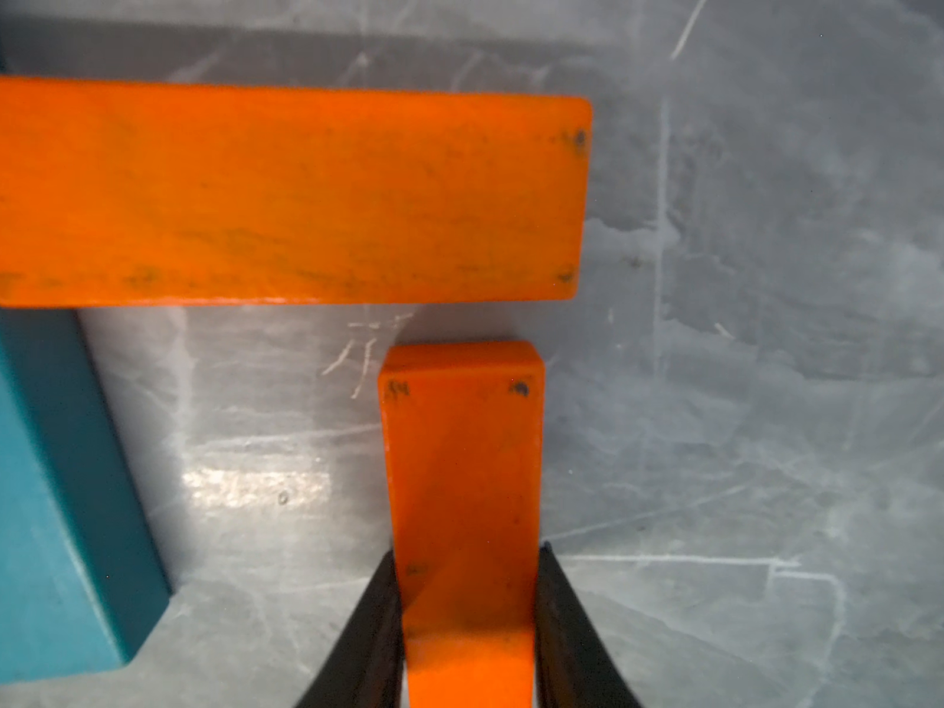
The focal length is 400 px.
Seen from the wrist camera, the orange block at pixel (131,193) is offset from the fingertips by 0.050m left.
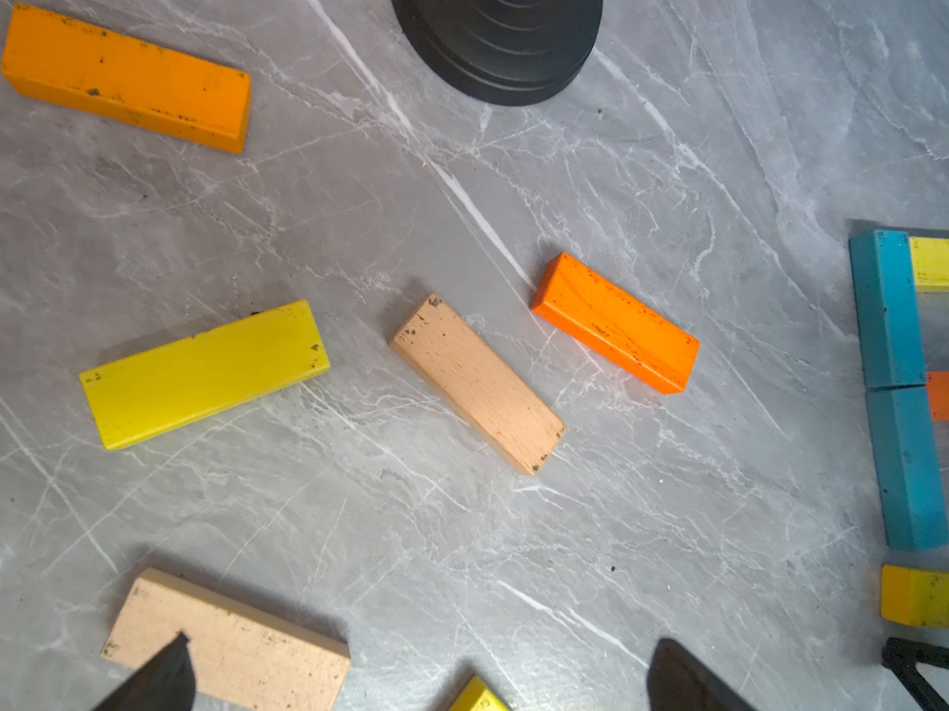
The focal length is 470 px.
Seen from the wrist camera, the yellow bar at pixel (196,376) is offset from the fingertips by 0.091m left.
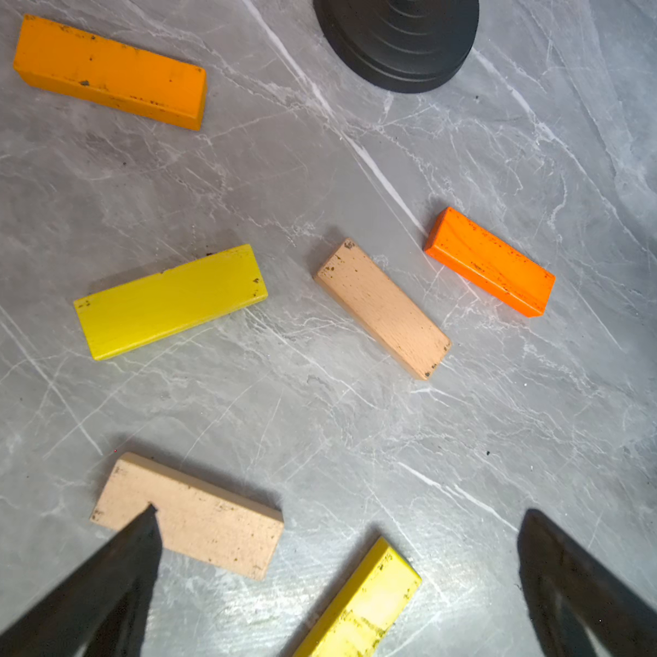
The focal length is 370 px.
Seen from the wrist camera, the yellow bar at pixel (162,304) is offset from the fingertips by 0.092m left.
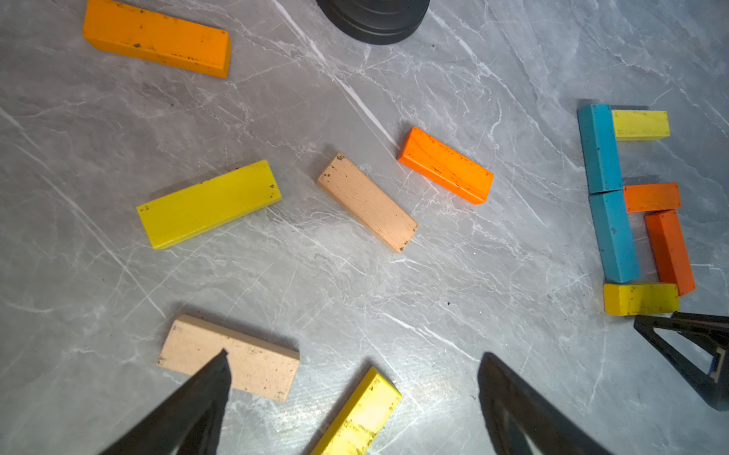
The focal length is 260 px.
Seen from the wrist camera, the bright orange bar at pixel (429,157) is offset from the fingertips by 0.063m right.
